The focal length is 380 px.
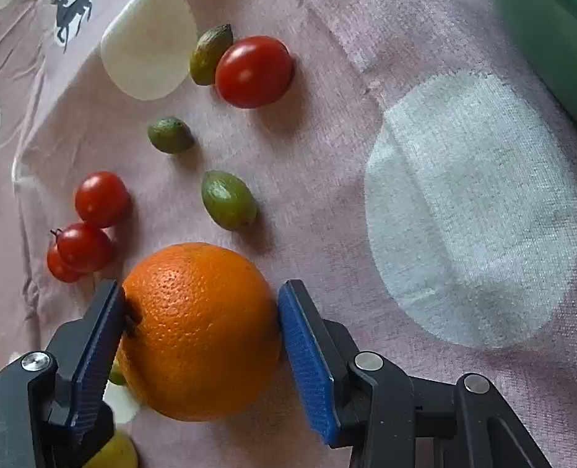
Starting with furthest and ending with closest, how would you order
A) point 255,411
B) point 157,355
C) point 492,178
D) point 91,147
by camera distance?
1. point 91,147
2. point 255,411
3. point 157,355
4. point 492,178

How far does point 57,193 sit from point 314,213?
19.1cm

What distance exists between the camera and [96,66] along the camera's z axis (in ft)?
0.612

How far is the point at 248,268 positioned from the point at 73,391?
6.6cm

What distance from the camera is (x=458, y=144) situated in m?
0.083

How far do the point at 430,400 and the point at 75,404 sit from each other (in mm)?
78

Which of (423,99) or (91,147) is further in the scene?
(91,147)

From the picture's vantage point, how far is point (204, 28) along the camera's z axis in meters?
0.163

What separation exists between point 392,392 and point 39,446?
0.228ft

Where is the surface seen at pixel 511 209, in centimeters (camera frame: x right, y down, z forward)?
(4.9, -0.4, 7.3)

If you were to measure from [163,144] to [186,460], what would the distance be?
14.9 cm

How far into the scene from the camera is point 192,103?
175 millimetres

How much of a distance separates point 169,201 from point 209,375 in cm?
10.1

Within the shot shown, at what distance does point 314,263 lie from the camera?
0.129 metres

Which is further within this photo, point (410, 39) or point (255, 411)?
point (255, 411)

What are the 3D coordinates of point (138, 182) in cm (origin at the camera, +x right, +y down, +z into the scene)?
(-8.0, -2.7, 19.3)

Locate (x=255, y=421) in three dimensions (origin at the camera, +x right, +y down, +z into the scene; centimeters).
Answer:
(-0.9, 7.2, 13.4)

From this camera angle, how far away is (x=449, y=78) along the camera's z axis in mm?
82

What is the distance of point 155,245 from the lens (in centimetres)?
18.0

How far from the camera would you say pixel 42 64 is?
295mm

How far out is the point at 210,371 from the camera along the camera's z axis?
100 mm

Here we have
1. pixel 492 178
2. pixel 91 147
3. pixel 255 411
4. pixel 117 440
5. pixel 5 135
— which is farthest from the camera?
pixel 5 135

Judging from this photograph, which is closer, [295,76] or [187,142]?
[295,76]
